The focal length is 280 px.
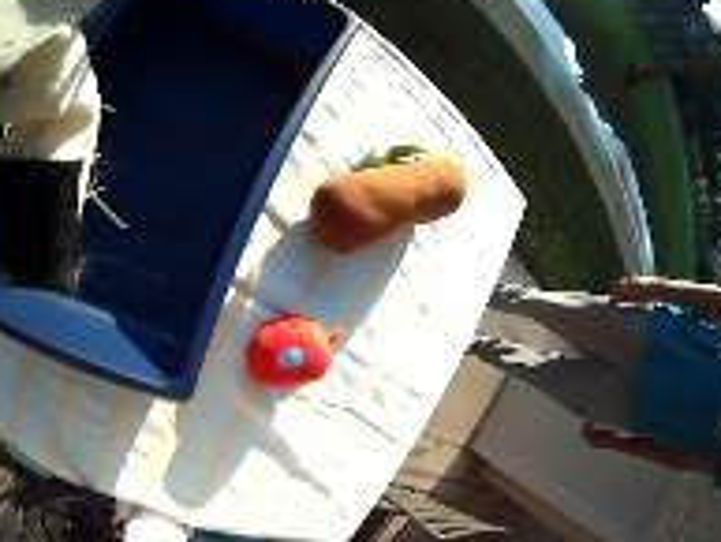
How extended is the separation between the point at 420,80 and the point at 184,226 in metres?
0.381

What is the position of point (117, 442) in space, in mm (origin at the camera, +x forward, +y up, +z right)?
(216, -191, -280)

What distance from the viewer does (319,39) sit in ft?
0.850

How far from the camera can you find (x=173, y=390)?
0.173 m

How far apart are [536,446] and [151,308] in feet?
6.157

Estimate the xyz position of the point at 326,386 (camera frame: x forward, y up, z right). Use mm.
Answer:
(332, -144, -42)

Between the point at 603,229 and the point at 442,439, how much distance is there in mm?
2555

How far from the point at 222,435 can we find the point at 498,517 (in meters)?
3.088

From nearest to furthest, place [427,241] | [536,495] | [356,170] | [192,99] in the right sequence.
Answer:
[192,99]
[356,170]
[427,241]
[536,495]

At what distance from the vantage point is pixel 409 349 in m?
0.387

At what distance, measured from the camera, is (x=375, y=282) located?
35.8cm

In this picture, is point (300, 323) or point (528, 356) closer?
point (300, 323)

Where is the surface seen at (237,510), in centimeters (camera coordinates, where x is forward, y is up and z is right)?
(27.8, -31.9, -16.6)

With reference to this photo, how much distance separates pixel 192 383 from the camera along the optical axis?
7.15 inches

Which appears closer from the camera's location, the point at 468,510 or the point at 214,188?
the point at 214,188

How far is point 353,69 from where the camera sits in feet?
1.090

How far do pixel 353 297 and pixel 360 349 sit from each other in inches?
2.72

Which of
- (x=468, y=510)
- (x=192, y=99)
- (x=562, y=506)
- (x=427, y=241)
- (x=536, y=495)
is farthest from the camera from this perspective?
(x=468, y=510)

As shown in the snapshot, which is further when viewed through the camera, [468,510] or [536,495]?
[468,510]

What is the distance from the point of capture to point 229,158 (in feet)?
0.874

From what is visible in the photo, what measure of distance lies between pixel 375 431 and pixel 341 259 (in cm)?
25.0

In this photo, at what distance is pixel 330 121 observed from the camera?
1.059 ft

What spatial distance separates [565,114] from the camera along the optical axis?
1.928 meters
